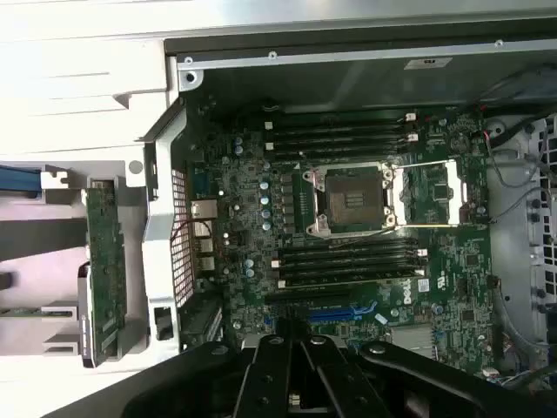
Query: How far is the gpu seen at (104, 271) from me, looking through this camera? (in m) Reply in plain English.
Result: The depth is 0.303 metres.
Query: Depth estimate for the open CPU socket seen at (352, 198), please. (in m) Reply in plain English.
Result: 0.352 metres.
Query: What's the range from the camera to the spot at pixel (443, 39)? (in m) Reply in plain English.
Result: 0.205 metres or so.
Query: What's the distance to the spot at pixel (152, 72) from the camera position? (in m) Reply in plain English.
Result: Estimated at 0.199 metres.
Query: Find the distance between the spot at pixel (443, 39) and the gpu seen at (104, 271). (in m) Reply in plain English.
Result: Straight line: 0.314 metres.
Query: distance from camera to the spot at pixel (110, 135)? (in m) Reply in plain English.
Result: It's about 0.368 metres away.
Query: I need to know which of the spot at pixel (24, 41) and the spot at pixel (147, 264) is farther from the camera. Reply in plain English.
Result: The spot at pixel (24, 41) lies farther out.
